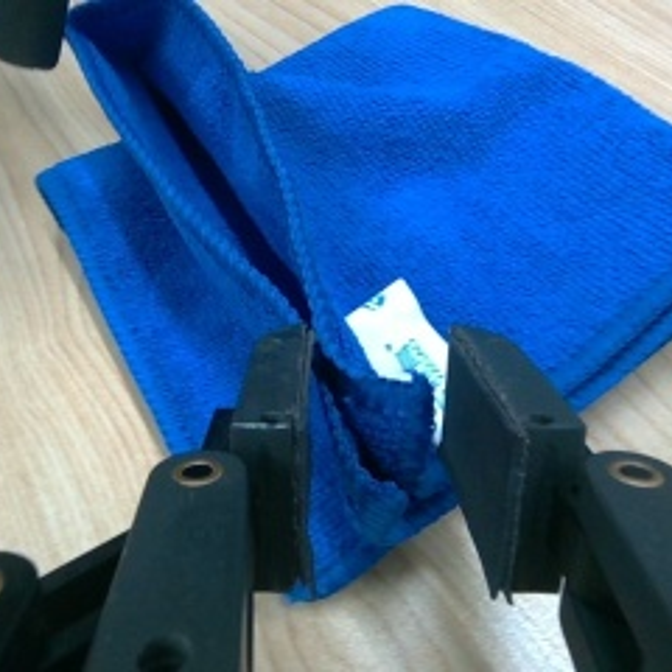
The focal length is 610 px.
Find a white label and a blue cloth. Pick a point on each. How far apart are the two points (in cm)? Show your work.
White label: at (404, 345), depth: about 12.9 cm
Blue cloth: at (424, 158), depth: about 16.4 cm
Difference across the image: about 5.1 cm
Depth difference = 16.4 - 12.9 = 3.5 cm
Straight-line distance = sqrt(difference across the image^2 + depth difference^2) = sqrt(5.1^2 + 3.5^2) = 6.2 cm
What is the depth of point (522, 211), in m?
0.15
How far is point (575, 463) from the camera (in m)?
0.07
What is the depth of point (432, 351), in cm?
12.6
